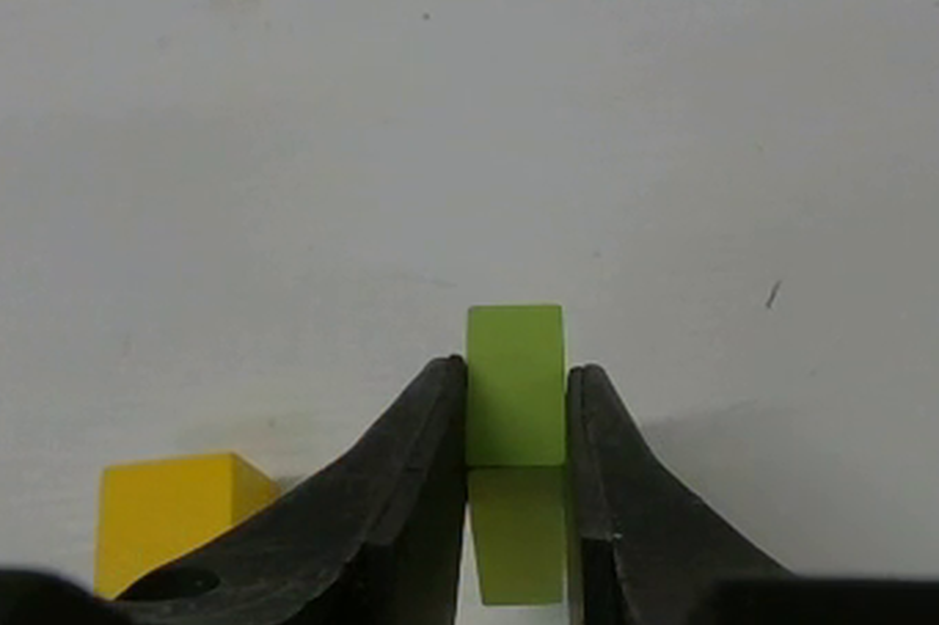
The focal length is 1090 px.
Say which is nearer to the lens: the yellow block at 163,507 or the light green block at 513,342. the light green block
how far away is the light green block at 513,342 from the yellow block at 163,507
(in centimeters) approximately 8.7 centimeters
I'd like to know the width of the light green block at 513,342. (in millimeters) approximately 12 millimeters
